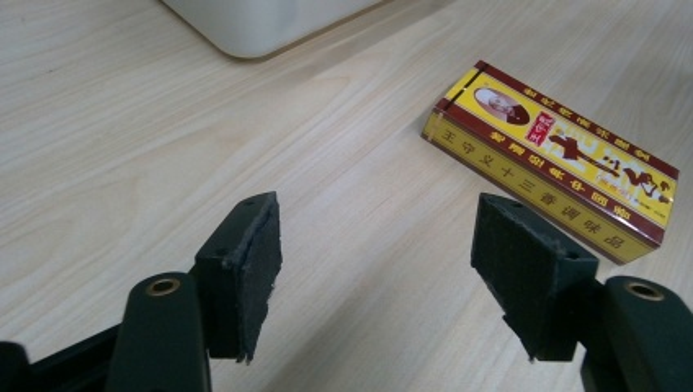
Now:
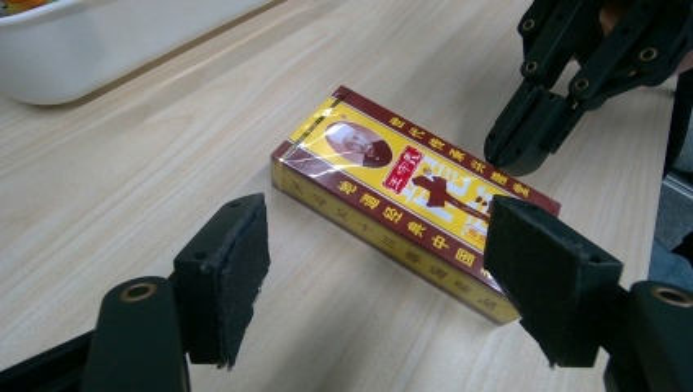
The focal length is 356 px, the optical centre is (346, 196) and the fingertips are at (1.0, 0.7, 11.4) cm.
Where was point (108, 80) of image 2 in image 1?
[289, 42]
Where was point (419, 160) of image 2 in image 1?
[552, 123]
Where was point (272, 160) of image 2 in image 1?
[432, 112]
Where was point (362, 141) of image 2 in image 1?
[503, 104]
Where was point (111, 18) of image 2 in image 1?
out of view
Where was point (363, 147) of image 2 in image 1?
[505, 109]
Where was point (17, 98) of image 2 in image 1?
[222, 50]
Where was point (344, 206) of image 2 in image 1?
[493, 152]
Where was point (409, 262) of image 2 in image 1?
[542, 204]
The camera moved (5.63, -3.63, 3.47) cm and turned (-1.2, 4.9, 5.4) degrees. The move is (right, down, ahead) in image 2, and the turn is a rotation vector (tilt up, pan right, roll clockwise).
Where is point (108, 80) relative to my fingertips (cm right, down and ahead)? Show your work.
Match in image 1: (289, 42)
Lens distortion: small
With the camera's turn undone = (289, 42) rotated by (1.2, -4.9, -5.4) degrees = (241, 38)
Disparity in x = 241 − 108 = 133 px
Pixels from centre = 241 − 346 = -105 px
Depth = (focal length × move right − pixels from centre × move ahead) / disparity = (356 × 5.63 − (-105) × 3.47) / 133 = (2004.28 − (-364.35)) / 133 = 2368.63 / 133 = 17.8 cm
Right of the camera ≈ -12.1 cm
Down from the camera ≈ -5.8 cm
From the fingertips = (right, down, depth) − fingertips = (-12.1, -5.8, 17.8) − (1.0, 0.7, 11.4) = (-13.1, -6.5, 6.4) cm
Between the fingers? no
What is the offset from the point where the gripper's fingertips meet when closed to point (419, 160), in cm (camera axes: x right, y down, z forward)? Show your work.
Match in image 1: (552, 123)
Lens distortion: small
With the camera's turn undone = (552, 123) rotated by (1.2, -4.9, -5.4) degrees = (506, 102)
Disparity in x = 506 − 419 = 87 px
Pixels from centre = 506 − 346 = 160 px
Depth = (focal length × move right − pixels from centre × move ahead) / disparity = (356 × 5.63 − 160 × 3.47) / 87 = (2004.28 − 555.2) / 87 = 1449.08 / 87 = 16.7 cm
Right of the camera = (x − centre x) × depth / focal length = (419 − 346) × 16.7 / 356 = 3.4 cm
Down from the camera = (y − centre y) × depth / focal length = (160 − 196) × 16.7 / 356 = -1.7 cm
From the fingertips = (right, down, depth) − fingertips = (3.4, -1.7, 16.7) − (1.0, 0.7, 11.4) = (2.4, -2.4, 5.3) cm
Between the fingers? no
